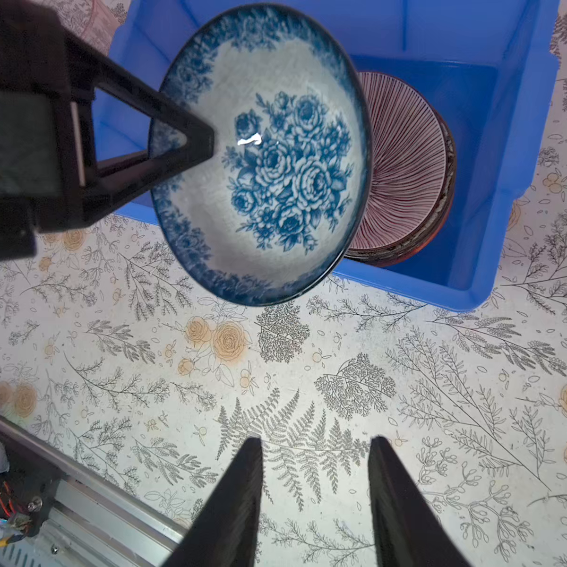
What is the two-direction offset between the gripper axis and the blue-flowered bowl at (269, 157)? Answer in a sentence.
Shift 0.024 m left and 0.063 m up.

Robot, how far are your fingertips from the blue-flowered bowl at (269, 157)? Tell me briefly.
0.146 m in a straight line.

